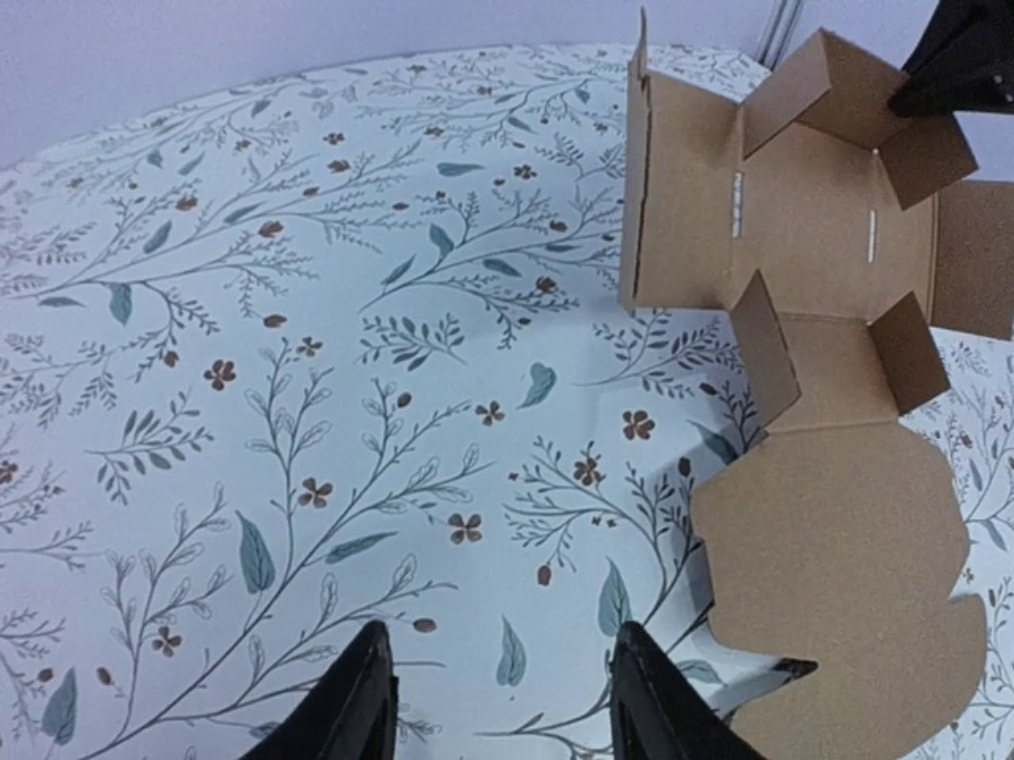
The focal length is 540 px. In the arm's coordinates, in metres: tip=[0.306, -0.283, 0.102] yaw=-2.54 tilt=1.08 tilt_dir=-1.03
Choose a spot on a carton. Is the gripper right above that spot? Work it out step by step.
Carton: pixel (808, 212)
Where the gripper would land: (468, 684)
Error right in the picture ≈ 0.157 m
Error up in the picture ≈ 0.194 m
Picture right, in the arm's axes = (cos(yaw), sin(yaw)) = (cos(-2.54), sin(-2.54)) = (-0.824, -0.566)
Picture up, in the arm's axes = (-sin(yaw), cos(yaw)) = (0.566, -0.824)
Move = error right * picture right + error up * picture up = 0.157 * (-0.824, -0.566) + 0.194 * (0.566, -0.824) = (-0.020, -0.249) m
Target = tip + move = (0.306, -0.283) + (-0.020, -0.249) = (0.286, -0.532) m
Length of the move = sqrt((-0.020)^2 + (-0.249)^2) = 0.250 m
Lined up (within 0.02 m)? 0.250 >= 0.02, so no
